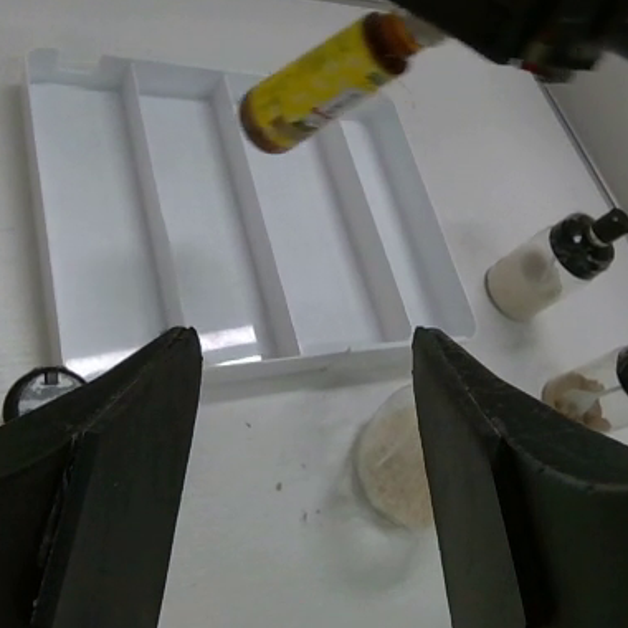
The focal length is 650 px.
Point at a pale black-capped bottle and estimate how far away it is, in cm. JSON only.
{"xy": [569, 252], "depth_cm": 56.4}
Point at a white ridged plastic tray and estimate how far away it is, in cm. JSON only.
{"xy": [304, 258], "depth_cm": 54.0}
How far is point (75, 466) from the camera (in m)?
0.07
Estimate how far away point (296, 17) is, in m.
0.70
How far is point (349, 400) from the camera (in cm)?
49.7
